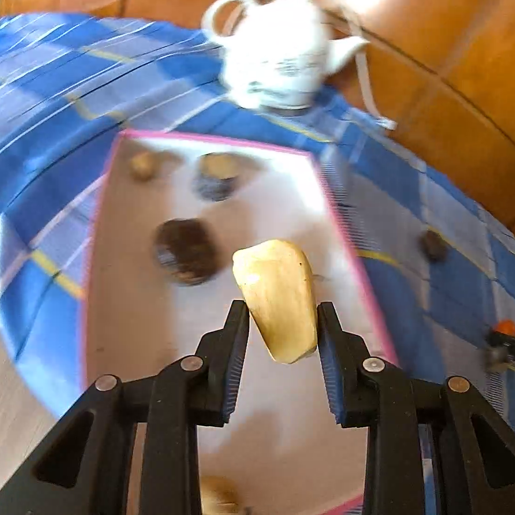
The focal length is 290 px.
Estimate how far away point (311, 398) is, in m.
0.17
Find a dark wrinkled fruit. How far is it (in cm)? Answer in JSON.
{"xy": [185, 250], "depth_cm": 16.9}
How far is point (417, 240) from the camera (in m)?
0.33
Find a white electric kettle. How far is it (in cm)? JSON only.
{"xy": [281, 52], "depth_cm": 31.6}
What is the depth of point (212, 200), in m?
0.24
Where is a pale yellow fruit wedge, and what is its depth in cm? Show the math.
Location: (271, 271)
Edges: (259, 243), (309, 352)
Size in pixels = √((309 - 259)² + (352 - 243)²) = 120 px
True size ≈ 4.6 cm
Distance = focal length × true size / size in pixels = 290 × 4.6 / 120 = 11.1 cm
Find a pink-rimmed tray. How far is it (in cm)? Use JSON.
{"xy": [289, 461], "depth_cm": 13.4}
